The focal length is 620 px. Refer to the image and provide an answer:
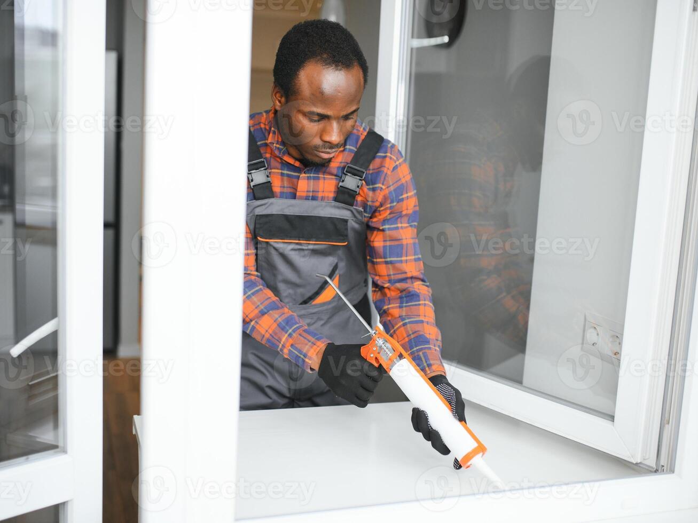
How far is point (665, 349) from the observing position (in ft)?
3.71

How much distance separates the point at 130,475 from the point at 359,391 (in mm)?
1765

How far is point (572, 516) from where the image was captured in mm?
1028

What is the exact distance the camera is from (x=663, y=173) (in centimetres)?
110

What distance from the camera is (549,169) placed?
1.38m

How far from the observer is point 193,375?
2.44 feet

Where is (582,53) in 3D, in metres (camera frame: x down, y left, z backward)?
(-0.43, -0.48, -1.29)

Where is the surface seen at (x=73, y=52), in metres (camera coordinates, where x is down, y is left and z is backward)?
(-0.31, 0.40, -0.89)

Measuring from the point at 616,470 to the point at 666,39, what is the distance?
788 millimetres

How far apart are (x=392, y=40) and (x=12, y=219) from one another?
3.65 feet

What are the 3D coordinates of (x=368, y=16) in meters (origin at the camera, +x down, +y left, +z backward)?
(-0.86, -0.07, -2.17)

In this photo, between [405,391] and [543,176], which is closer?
[405,391]

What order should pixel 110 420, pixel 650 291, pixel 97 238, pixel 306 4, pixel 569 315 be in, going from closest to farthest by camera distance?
1. pixel 97 238
2. pixel 650 291
3. pixel 569 315
4. pixel 306 4
5. pixel 110 420

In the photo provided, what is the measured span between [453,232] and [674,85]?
0.71 m

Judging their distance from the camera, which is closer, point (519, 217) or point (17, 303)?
point (17, 303)

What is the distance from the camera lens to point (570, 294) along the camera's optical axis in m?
1.34

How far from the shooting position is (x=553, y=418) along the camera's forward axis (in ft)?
4.10

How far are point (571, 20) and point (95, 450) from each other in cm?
125

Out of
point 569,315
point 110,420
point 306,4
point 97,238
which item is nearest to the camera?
point 97,238

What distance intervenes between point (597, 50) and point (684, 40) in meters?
0.21

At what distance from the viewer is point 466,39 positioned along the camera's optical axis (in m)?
1.65

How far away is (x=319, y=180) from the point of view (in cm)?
141

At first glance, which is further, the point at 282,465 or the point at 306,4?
the point at 306,4
